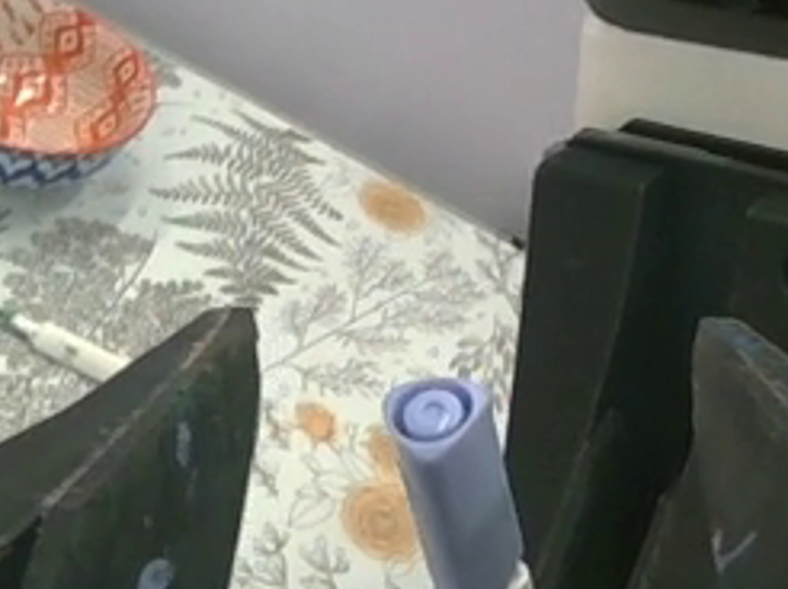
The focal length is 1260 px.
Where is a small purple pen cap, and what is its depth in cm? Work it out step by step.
Location: (440, 420)
Endpoints: (410, 505), (507, 484)
Apparent size = √((507 − 410)² + (505 − 484)²) = 99 px
Physical size ≈ 1.2 cm
Distance = focal length × physical size / apparent size = 1260 × 1.2 / 99 = 15.3 cm
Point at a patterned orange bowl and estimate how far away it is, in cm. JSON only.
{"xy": [20, 84], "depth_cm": 60.8}
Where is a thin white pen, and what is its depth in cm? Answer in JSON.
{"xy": [49, 340], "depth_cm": 52.1}
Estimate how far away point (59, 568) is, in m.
0.081
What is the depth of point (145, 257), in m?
0.591
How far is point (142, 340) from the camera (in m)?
0.552
